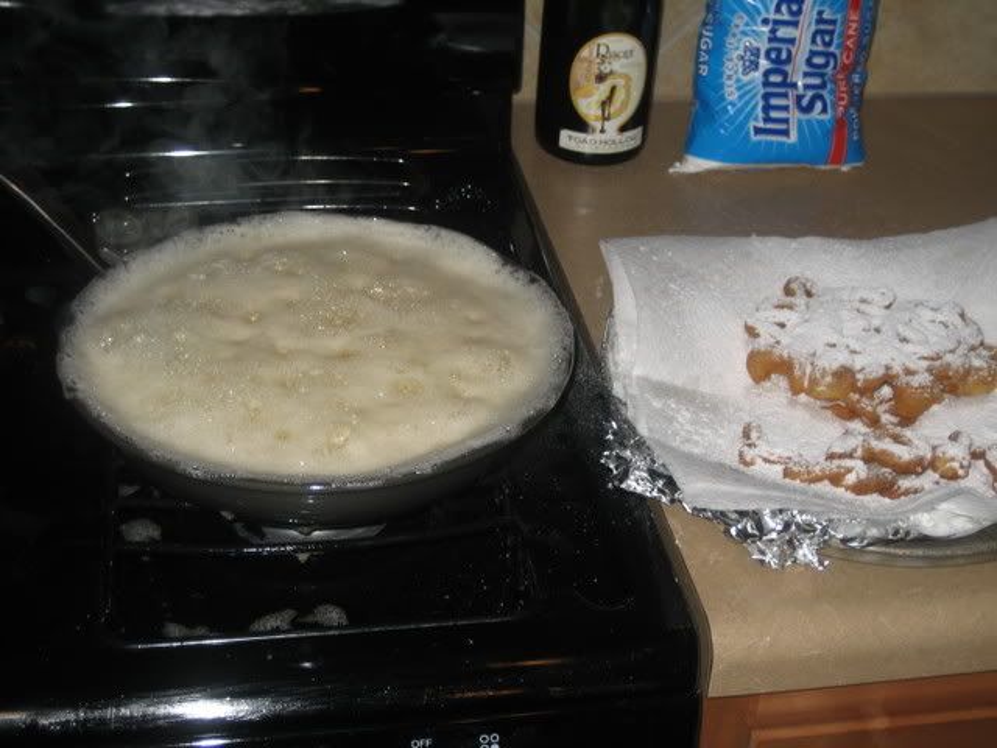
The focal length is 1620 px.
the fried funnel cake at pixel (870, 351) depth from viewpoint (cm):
96
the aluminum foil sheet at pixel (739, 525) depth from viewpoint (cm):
86
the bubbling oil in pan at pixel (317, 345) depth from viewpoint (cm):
93
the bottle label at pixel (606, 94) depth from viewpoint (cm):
120
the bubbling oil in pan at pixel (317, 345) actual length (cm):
29
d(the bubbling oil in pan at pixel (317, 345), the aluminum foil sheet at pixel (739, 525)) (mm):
262
